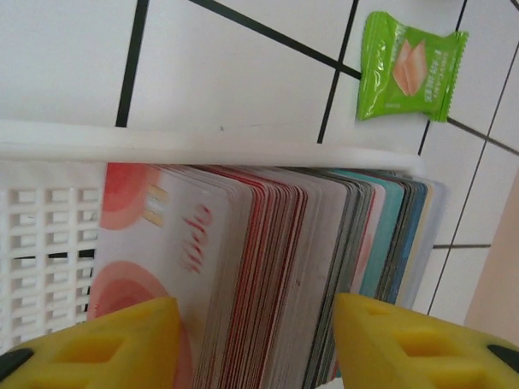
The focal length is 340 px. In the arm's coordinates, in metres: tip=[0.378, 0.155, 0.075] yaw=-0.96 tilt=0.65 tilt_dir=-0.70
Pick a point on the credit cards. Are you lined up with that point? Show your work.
Credit cards: at (256, 262)
Where the gripper would land if lowered straight down: (245, 305)
Error right in the image ~ 0.005 m
Error up in the image ~ 0.012 m
Image right, in the arm's axes = (cos(yaw), sin(yaw)) = (cos(-0.96), sin(-0.96)) = (0.574, -0.819)
Image up, in the arm's axes = (-sin(yaw), cos(yaw)) = (0.819, 0.574)
Move = error right * image right + error up * image up = 0.005 * (0.574, -0.819) + 0.012 * (0.819, 0.574) = (0.013, 0.003) m
Goal = tip + move = (0.378, 0.155) + (0.013, 0.003) = (0.391, 0.158) m
Length of the move = sqrt(0.013**2 + 0.003**2) = 0.013 m
Lined up (within 0.02 m)? 0.013 < 0.02, so yes
